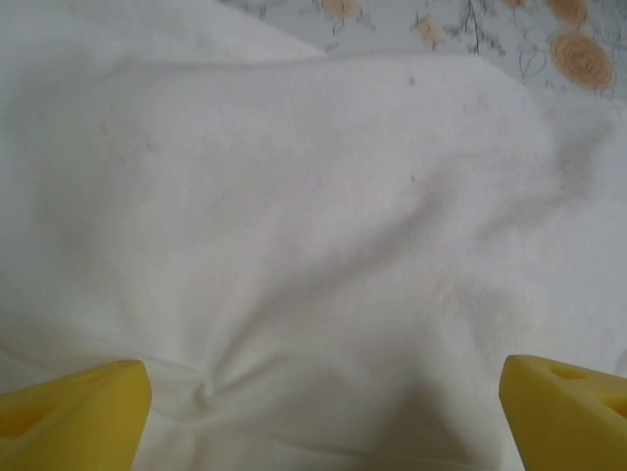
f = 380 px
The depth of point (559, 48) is 20.5 cm.
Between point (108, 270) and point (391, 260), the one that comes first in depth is point (108, 270).
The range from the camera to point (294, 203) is 14.1 cm.
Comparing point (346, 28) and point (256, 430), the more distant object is point (346, 28).
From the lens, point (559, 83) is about 19.5 cm away.
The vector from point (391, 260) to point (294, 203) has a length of 4.1 cm.
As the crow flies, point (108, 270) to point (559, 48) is 24.3 cm.
